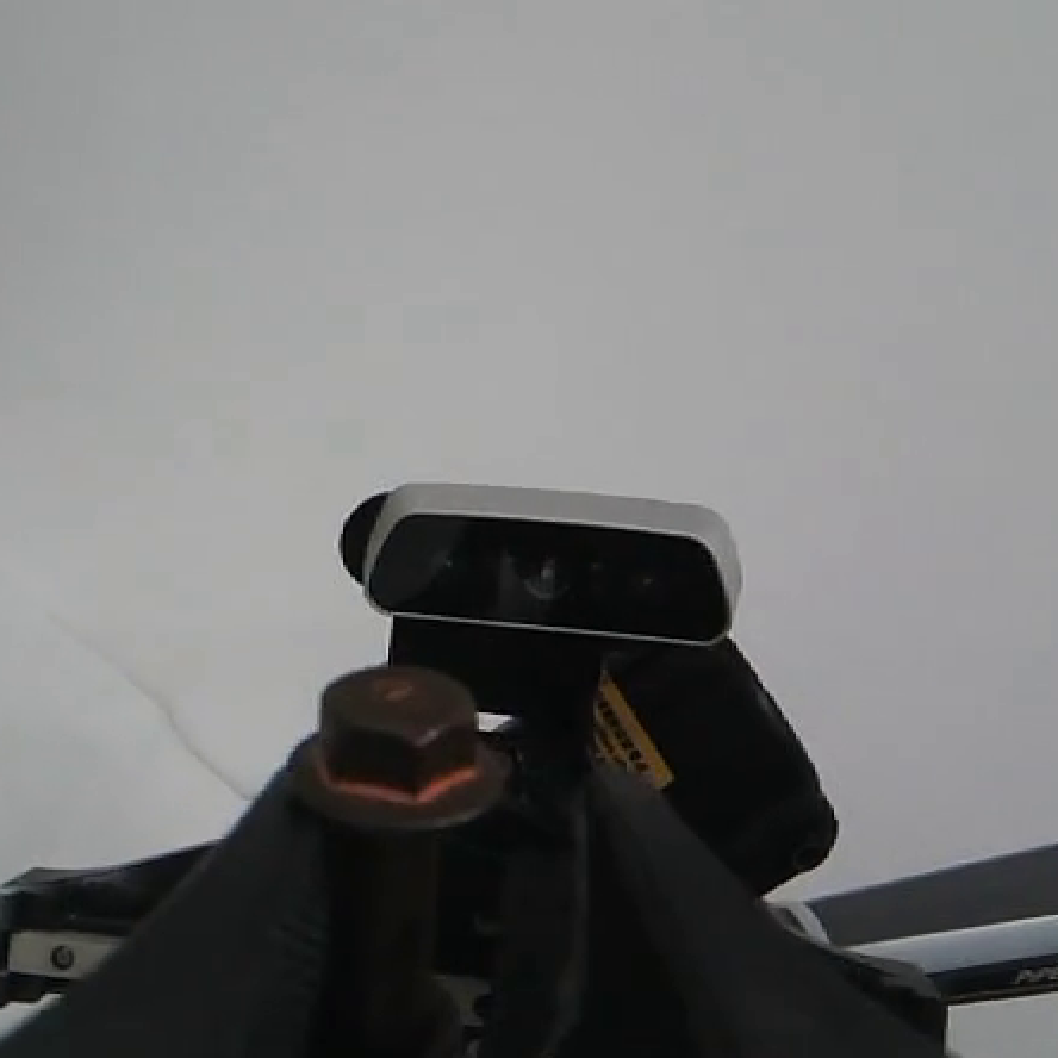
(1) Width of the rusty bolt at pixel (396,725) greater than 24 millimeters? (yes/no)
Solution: No
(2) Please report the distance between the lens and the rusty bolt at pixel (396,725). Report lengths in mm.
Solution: 95 millimeters or so.
